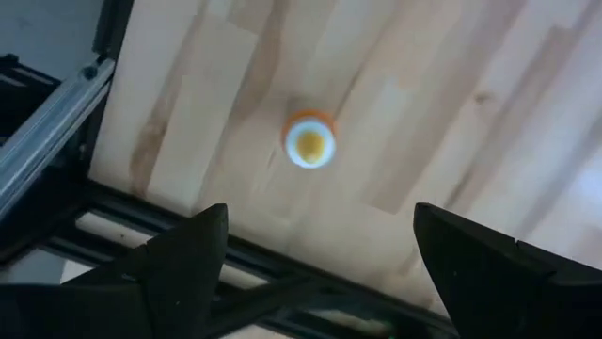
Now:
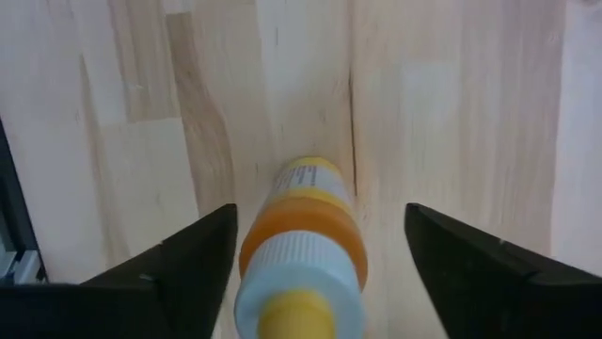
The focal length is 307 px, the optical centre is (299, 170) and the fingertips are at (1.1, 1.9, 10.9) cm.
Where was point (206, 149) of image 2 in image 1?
[262, 62]
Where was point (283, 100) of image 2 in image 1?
[319, 64]
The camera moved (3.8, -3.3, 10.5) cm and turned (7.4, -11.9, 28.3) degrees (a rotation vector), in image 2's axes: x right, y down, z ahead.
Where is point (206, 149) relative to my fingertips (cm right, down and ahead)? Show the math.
Same point in image 1: (262, 62)
Lens distortion: small
Corrected for the turn = (262, 62) rotated by (-7.4, 11.9, -28.3) degrees = (289, 119)
Disparity in x = 289 - 206 = 83 px
Pixels from centre = 289 - 299 = -10 px
Depth = (focal length · move right - pixels from centre · move ahead) / disparity = (307 · 3.8 - (-10) · 10.5) / 83 = (1166.6 - (-105)) / 83 = 1271.6 / 83 = 15.3 cm
Right of the camera = (x - centre x) · depth / focal length = (206 - 299) · 15.3 / 307 = -4.6 cm
Down from the camera = (y - centre y) · depth / focal length = (149 - 170) · 15.3 / 307 = -1.0 cm
Offset = (right, down, depth) - fingertips = (-4.6, -1.0, 15.3) - (1.1, 1.9, 10.9) = (-5.7, -2.9, 4.4) cm
Is that point where the fingertips would close? no
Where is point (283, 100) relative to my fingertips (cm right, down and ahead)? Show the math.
Same point in image 1: (319, 64)
Lens distortion: small
Corrected for the turn = (319, 64) rotated by (-7.4, 11.9, -28.3) degrees = (337, 92)
Disparity in x = 337 - 283 = 54 px
Pixels from centre = 337 - 299 = 38 px
Depth = (focal length · move right - pixels from centre · move ahead) / disparity = (307 · 3.8 - 38 · 10.5) / 54 = (1166.6 - 399) / 54 = 767.6 / 54 = 14.2 cm
Right of the camera = (x - centre x) · depth / focal length = (283 - 299) · 14.2 / 307 = -0.7 cm
Down from the camera = (y - centre y) · depth / focal length = (100 - 170) · 14.2 / 307 = -3.2 cm
Offset = (right, down, depth) - fingertips = (-0.7, -3.2, 14.2) - (1.1, 1.9, 10.9) = (-1.8, -5.1, 3.3) cm
Is that point where the fingertips would close? no
